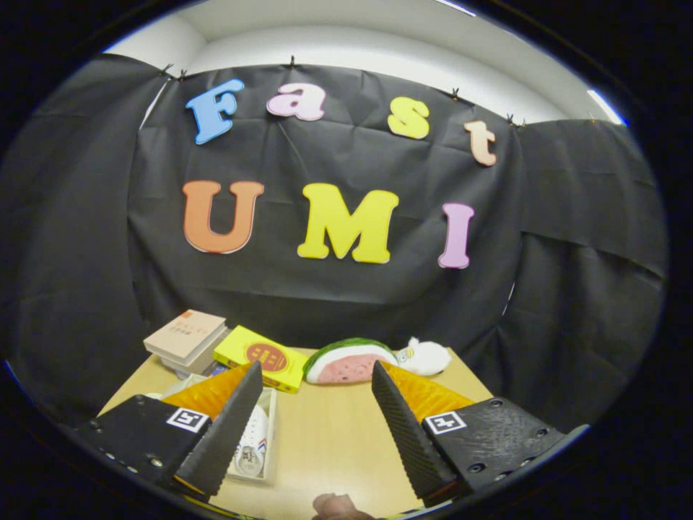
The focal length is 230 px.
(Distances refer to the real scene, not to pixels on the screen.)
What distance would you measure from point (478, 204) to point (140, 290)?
1498 mm

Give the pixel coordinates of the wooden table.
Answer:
(328,440)

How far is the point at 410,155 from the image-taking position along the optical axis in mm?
776

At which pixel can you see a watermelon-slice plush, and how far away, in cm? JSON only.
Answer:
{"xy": [346, 361], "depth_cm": 60.9}

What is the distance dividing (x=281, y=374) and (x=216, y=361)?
7.69 inches

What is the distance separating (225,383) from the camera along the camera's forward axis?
0.326ft

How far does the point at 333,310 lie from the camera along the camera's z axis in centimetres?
85.2

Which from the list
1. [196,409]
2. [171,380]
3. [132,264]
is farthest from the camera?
[132,264]

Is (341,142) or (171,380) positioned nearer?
(171,380)

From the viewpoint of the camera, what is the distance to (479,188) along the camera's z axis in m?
0.82

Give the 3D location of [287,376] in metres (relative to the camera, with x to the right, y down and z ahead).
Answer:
(-0.157, 0.370, 0.553)

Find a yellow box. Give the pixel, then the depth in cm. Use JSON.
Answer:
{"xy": [263, 356], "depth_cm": 58.6}

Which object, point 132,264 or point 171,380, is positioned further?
point 132,264

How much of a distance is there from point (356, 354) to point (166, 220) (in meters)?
0.88

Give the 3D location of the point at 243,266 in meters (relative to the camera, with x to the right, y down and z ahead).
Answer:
(-0.370, 0.027, 0.784)

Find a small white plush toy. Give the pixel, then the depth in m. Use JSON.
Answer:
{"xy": [425, 356], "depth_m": 0.660}

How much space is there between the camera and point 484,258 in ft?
2.96

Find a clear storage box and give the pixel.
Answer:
(268, 440)

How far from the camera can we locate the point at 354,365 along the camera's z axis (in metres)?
0.61

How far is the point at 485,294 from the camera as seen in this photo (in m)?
0.92

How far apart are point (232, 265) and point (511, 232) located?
1.19 m

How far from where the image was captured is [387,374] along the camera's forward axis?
12.5 cm
